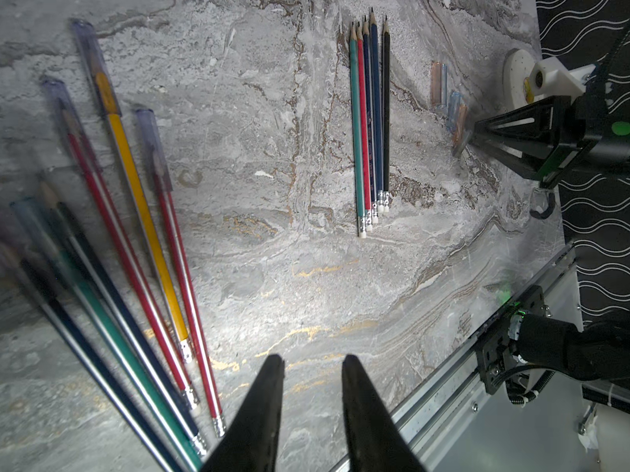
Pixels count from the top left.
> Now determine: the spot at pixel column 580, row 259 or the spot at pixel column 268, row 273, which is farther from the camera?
spot at pixel column 580, row 259
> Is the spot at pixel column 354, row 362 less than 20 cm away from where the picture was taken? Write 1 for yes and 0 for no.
1
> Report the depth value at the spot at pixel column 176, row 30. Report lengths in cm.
16.5
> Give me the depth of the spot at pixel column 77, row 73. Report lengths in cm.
14.0
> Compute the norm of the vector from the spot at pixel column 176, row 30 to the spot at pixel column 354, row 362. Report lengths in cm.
20.8
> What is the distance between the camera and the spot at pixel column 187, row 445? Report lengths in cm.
17.1
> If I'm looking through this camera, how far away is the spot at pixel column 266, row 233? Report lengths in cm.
19.9
